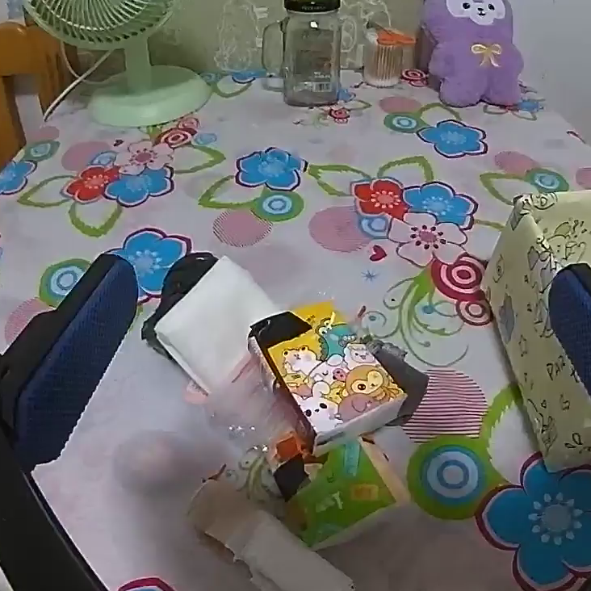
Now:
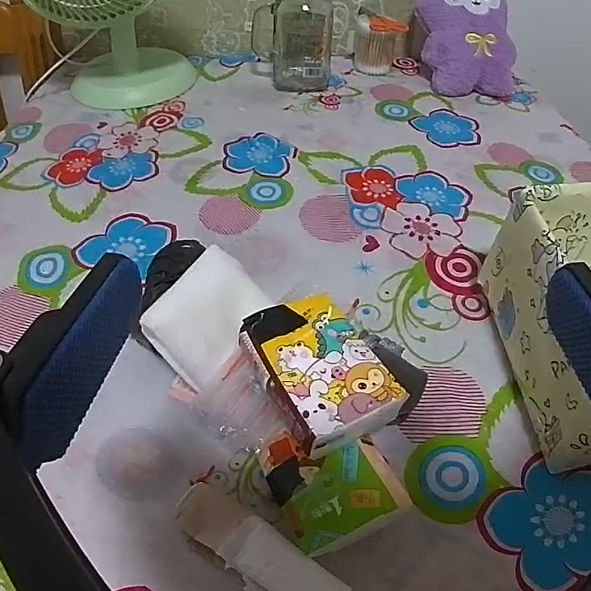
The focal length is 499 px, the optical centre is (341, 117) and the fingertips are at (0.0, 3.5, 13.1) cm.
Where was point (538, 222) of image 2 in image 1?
[533, 230]
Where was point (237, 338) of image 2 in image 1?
[246, 344]
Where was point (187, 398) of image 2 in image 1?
[200, 401]
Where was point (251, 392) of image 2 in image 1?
[259, 394]
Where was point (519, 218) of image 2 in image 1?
[516, 226]
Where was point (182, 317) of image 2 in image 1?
[195, 324]
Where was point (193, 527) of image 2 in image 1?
[203, 522]
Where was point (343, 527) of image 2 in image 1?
[344, 521]
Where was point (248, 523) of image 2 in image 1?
[255, 517]
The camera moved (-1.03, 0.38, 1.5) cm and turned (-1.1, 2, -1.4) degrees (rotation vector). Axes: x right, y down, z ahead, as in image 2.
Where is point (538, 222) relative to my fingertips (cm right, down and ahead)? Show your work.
In image 1: (533, 230)
Lens distortion: large, but it mostly cancels out here
With the camera's turn undone = (533, 230) rotated by (1.1, -2, 1.4) degrees = (510, 223)
Parallax in x = 510 - 538 = -28 px
Pixels from centre = 510 - 341 = 169 px
Depth = (focal length · move right - pixels from centre · move ahead) / parallax = (499 · (-1.03) - 169 · 1.5) / (-28) = (-513.97 - 253.5) / (-28) = -767.47 / (-28) = 27.4 cm
Right of the camera ≈ 11.6 cm
Down from the camera ≈ 6.2 cm
From the fingertips = (right, down, depth) - fingertips = (11.6, 6.2, 27.4) - (0.0, 3.5, 13.1) = (11.6, 2.7, 14.3) cm
Would closing now pinch that exact spot? no
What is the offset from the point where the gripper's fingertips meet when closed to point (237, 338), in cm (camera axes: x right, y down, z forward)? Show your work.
In image 1: (246, 344)
Lens distortion: large, but it mostly cancels out here
With the camera's turn undone = (246, 344) rotated by (1.1, -2, 1.4) degrees = (223, 332)
Parallax in x = 223 - 237 = -14 px
Pixels from centre = 223 - 341 = -118 px
Depth = (focal length · move right - pixels from centre · move ahead) / parallax = (499 · (-1.03) - (-118) · 1.5) / (-14) = (-513.97 - (-177)) / (-14) = -336.97 / (-14) = 24.1 cm
Right of the camera ≈ -5.5 cm
Down from the camera ≈ 11.7 cm
From the fingertips = (right, down, depth) - fingertips = (-5.5, 11.7, 24.1) - (0.0, 3.5, 13.1) = (-5.5, 8.2, 11.0) cm
Would closing now pinch that exact spot? no
